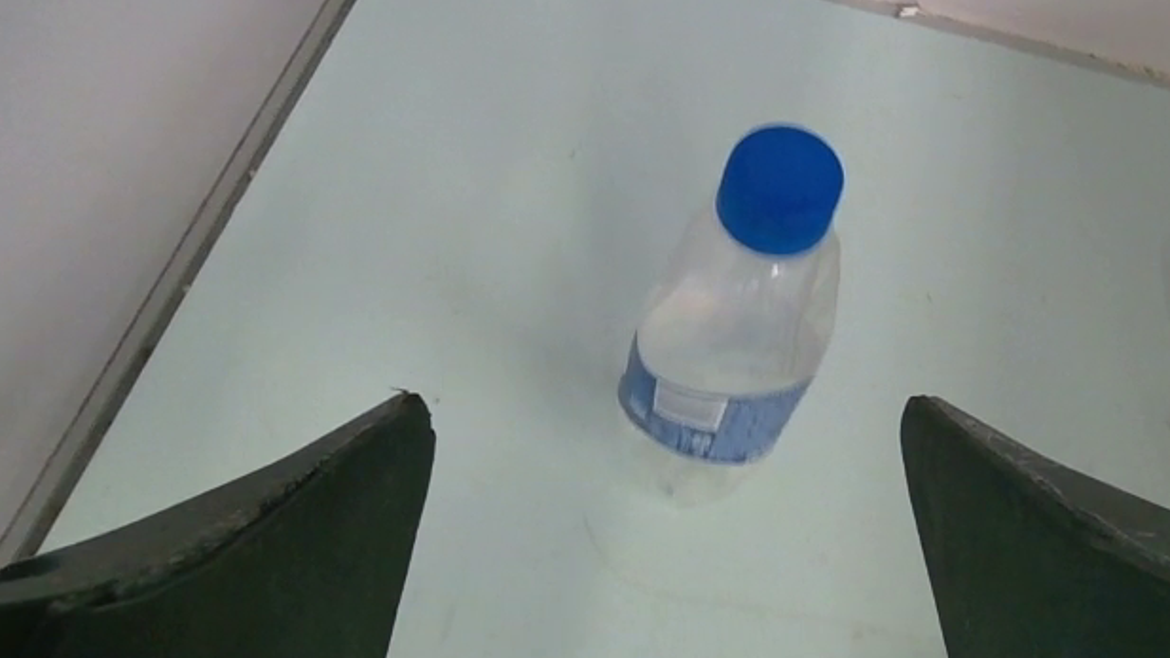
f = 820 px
**Reading the photo as a north-up map, which of the dark-blue label at (719,429) or the blue cap at (782,171) would you reach first when walking in from its southern edge?
(a) the dark-blue label
(b) the blue cap**
(a) the dark-blue label

**Towing the blue cap at (782,171) and the dark-blue label at (719,429) away from the lens together, is the dark-blue label at (719,429) the trailing one?
(a) yes
(b) no**
(b) no

**Suppose two grippers wait at opposite side edges of the image. Which one, left or right, has the shorter reach to the blue cap at (782,171)?
(a) left
(b) right**
(b) right

**In a camera coordinate system whose z axis points into the scene, would the dark-blue label at (719,429) sit at a lower z than the blue cap at (782,171)?
(a) no
(b) yes**
(a) no

